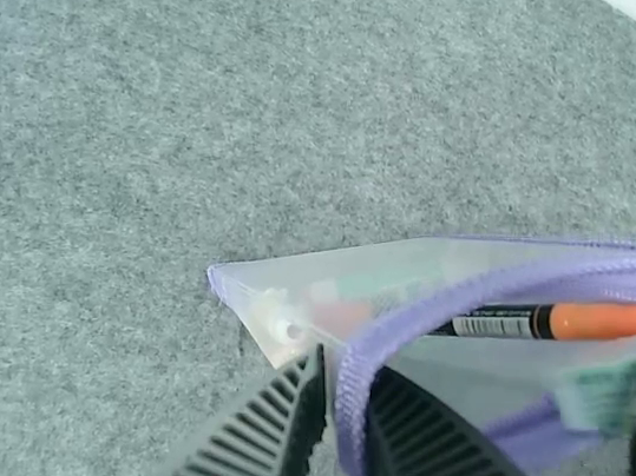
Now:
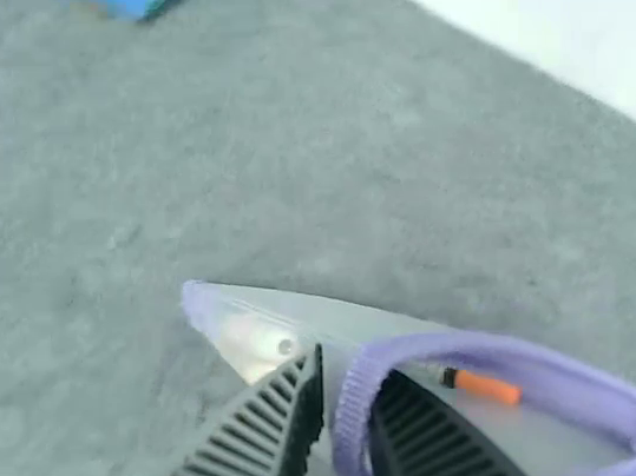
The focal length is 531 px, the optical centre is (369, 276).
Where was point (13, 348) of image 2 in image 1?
[75, 234]
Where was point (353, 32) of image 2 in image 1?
out of view
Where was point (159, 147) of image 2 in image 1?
[224, 45]
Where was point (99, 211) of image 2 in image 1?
[162, 106]
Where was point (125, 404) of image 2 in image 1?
[180, 300]
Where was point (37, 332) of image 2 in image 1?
[98, 221]
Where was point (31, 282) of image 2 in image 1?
[94, 171]
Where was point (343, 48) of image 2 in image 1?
out of view
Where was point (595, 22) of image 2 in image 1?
out of view
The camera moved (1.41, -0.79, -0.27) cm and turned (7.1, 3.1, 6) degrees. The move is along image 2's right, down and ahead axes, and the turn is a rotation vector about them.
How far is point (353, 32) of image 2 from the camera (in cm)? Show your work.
Match in image 1: out of view, so can't triangulate
Depth ≈ 41.7 cm
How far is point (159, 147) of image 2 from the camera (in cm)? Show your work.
Match in image 1: (224, 45)
Lens distortion: small
With the camera's turn undone = (224, 45) rotated by (-7.1, -3.1, -6) degrees = (180, 133)
Shift in x = 180 - 159 = 21 px
Pixels from centre = 180 - 369 = -189 px
Depth = (focal length · move right - pixels from centre · move ahead) / shift = (531 · 1.41 - (-189) · (-0.27)) / 21 = (748.71 - 51.03) / 21 = 697.68 / 21 = 33.2 cm
